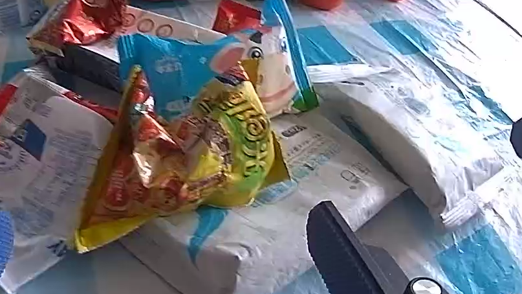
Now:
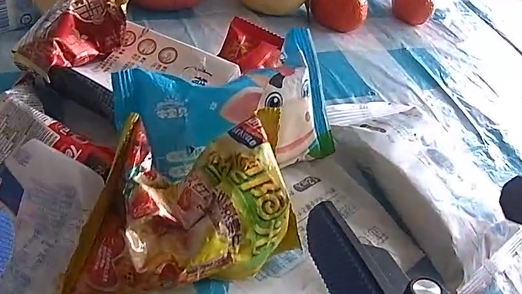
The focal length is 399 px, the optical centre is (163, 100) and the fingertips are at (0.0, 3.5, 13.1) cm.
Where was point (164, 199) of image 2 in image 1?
[165, 129]
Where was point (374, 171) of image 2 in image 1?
[356, 119]
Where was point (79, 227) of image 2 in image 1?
[94, 164]
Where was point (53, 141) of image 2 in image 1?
[68, 105]
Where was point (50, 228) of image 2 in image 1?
[69, 169]
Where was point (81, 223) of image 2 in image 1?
[95, 161]
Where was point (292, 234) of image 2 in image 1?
[280, 166]
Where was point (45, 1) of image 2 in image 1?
out of view
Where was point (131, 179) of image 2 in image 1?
[137, 111]
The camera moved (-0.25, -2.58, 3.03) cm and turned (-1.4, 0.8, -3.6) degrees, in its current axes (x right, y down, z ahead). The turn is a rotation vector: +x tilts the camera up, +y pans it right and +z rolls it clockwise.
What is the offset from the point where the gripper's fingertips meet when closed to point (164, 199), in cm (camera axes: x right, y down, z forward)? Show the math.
Same point in image 1: (165, 129)
Lens distortion: small
Without the rotation = (165, 129) rotated by (1.4, -0.8, 3.6) degrees = (158, 119)
Disparity in y = 119 − 199 = -80 px
Pixels from centre = 119 − 100 = 19 px
Depth = (focal length × move down − pixels from centre × move ahead) / disparity = (399 × (-2.58) − 19 × 3.03) / (-80) = (-1029.42 − 57.57) / (-80) = -1086.99 / (-80) = 13.6 cm
Right of the camera = (x − centre x) × depth / focal length = (164 − 163) × 13.6 / 399 = 0.0 cm
Down from the camera = (y − centre y) × depth / focal length = (199 − 100) × 13.6 / 399 = 3.4 cm
Offset = (right, down, depth) − fingertips = (0.0, 3.4, 13.6) − (0.0, 3.5, 13.1) = (0.0, -0.1, 0.5) cm
Would closing now pinch that exact spot? maybe
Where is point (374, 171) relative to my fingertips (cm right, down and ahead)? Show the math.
Same point in image 1: (356, 119)
Lens distortion: too large to triangulate
Depth by eye ≈ 19.1 cm
Right of the camera ≈ 11.4 cm
Down from the camera ≈ 3.8 cm
Offset = (right, down, depth) − fingertips = (11.4, 3.8, 19.1) − (0.0, 3.5, 13.1) = (11.4, 0.3, 6.0) cm
Would closing now pinch that exact spot? no
